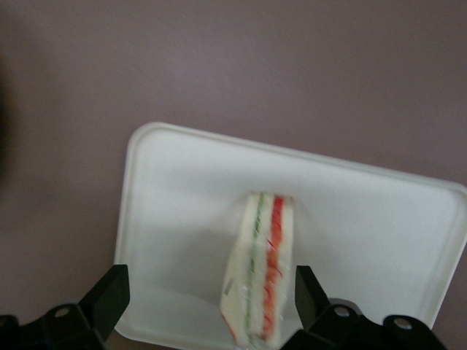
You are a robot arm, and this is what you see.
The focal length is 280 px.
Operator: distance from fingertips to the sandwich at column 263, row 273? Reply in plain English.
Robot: The separation between the fingertips and the sandwich at column 263, row 273 measures 12.4 centimeters.
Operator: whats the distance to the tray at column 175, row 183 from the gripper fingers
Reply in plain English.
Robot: Measured at the fingertips, my distance to the tray at column 175, row 183 is 16.6 centimeters.
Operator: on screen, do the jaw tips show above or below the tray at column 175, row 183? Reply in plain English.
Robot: The jaw tips appear below the tray at column 175, row 183 in the photo.
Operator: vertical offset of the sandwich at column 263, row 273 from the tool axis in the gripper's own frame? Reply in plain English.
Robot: The up/down offset of the sandwich at column 263, row 273 from the tool axis, in the gripper's own frame, is 5.8 centimeters down.
